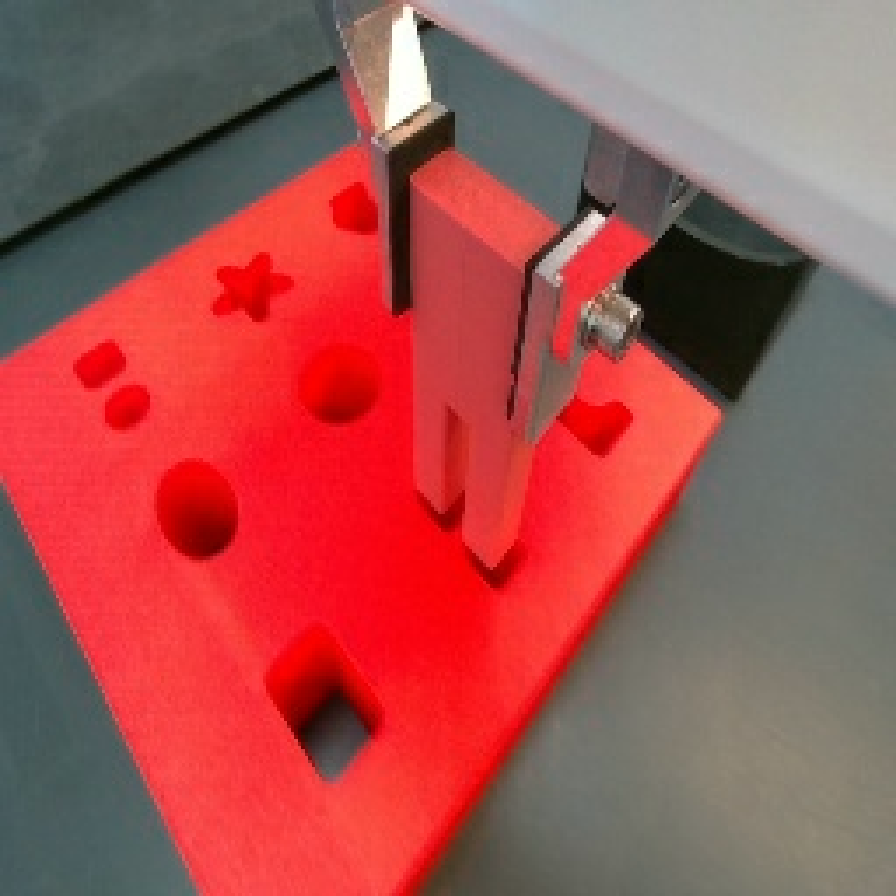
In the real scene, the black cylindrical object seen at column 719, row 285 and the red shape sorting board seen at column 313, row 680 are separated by 243 millimeters, point to point.
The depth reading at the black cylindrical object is 281 millimeters.
